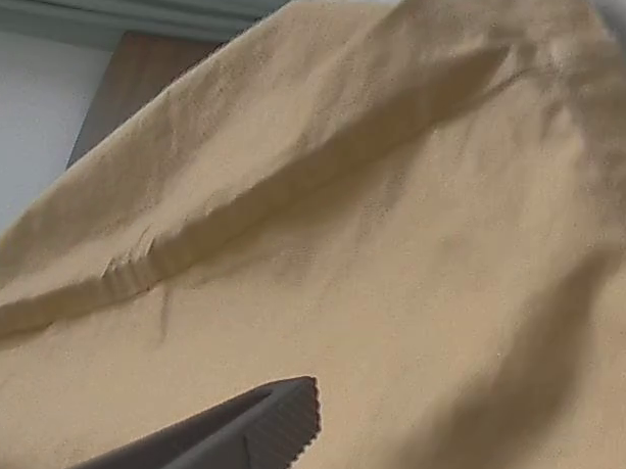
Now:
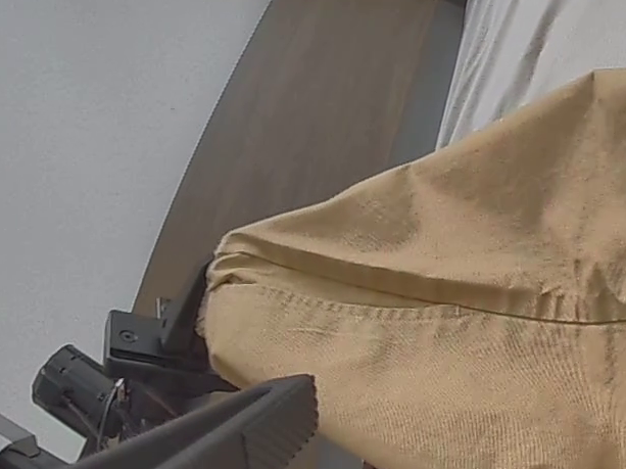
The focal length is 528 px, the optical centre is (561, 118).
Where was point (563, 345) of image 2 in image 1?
moved
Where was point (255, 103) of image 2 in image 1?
hidden
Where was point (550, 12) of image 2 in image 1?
hidden
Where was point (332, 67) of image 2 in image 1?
hidden
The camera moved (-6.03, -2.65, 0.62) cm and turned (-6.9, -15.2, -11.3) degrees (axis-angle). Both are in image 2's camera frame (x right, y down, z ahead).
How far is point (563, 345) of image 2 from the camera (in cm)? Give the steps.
In image 1: it moved, so can't triangulate
Estimated depth ≈ 22.5 cm
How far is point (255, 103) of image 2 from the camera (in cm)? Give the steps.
In image 1: hidden, so can't triangulate
Estimated depth ≈ 104.7 cm
